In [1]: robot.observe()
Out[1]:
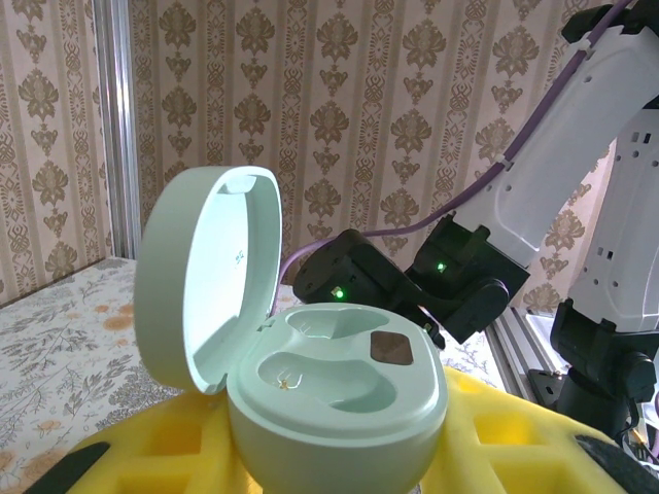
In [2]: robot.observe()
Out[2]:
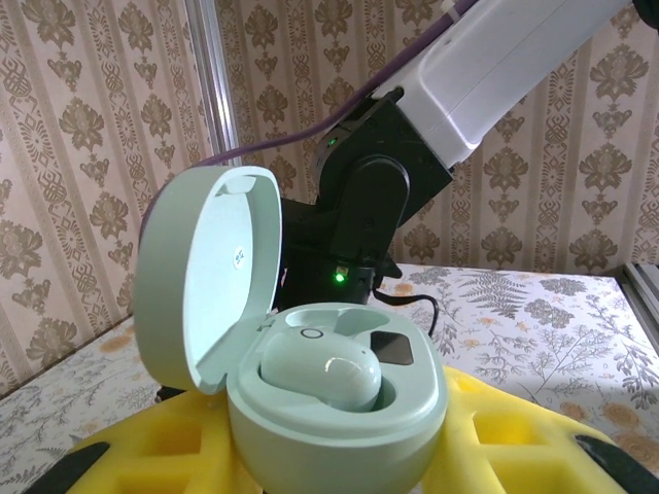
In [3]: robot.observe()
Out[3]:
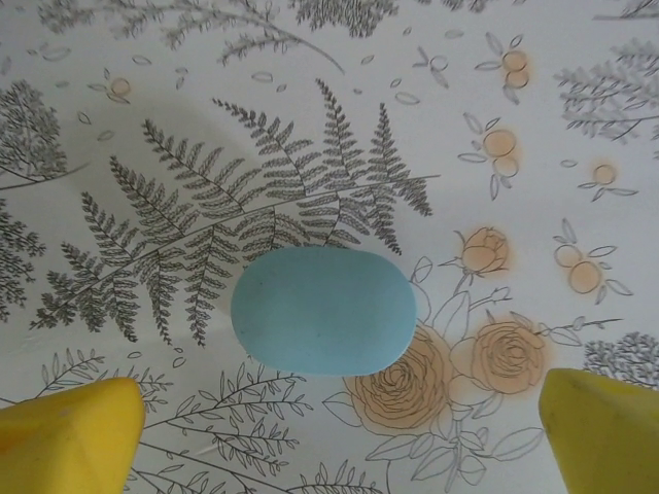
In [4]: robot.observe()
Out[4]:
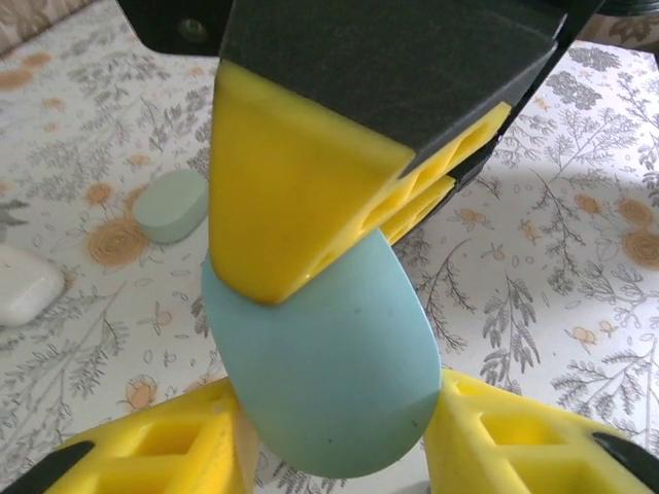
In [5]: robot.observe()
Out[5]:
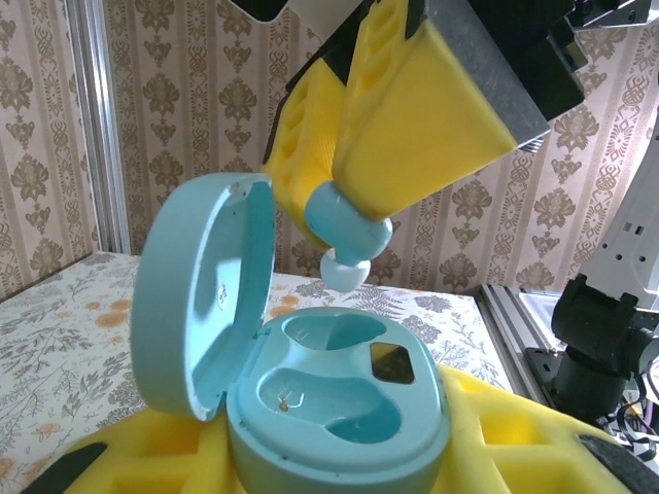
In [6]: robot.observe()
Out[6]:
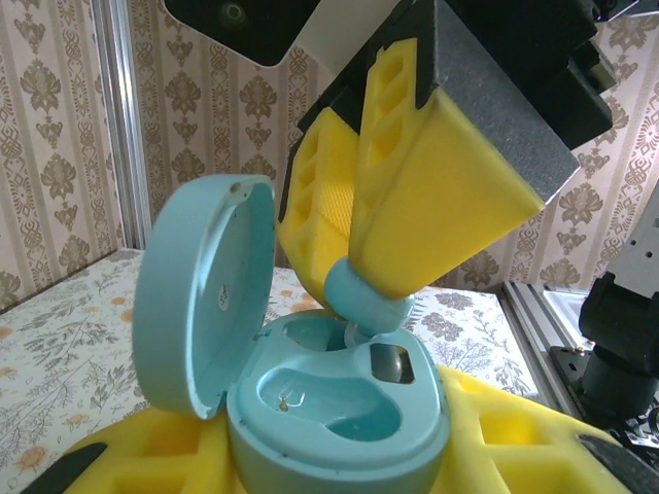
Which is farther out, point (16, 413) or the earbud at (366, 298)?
Point (16, 413).
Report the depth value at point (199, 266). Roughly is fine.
52 millimetres.
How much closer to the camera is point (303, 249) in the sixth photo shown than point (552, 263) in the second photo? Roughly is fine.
582 millimetres.
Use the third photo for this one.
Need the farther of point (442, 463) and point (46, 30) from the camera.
Point (46, 30).
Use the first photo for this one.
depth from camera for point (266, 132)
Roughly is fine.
720 millimetres.
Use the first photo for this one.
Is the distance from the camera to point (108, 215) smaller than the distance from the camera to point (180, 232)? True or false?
False.
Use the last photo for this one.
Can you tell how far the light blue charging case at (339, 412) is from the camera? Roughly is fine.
69 millimetres.
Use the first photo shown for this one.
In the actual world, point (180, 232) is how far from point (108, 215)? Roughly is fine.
845 millimetres.
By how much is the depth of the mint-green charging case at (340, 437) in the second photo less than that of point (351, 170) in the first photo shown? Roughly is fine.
658 millimetres.
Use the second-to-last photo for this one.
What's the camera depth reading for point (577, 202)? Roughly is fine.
679 millimetres.
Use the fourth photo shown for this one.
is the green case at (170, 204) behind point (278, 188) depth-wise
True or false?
True.
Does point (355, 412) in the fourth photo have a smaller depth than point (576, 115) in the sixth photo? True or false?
True.
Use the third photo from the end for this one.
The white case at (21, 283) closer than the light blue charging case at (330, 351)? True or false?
False.
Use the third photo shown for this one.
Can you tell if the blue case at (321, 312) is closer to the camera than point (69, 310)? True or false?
True.
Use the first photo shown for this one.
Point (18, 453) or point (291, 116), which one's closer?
Point (18, 453).
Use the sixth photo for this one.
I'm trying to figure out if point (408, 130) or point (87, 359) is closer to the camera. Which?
Point (408, 130).
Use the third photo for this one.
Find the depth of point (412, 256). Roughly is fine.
154 millimetres.
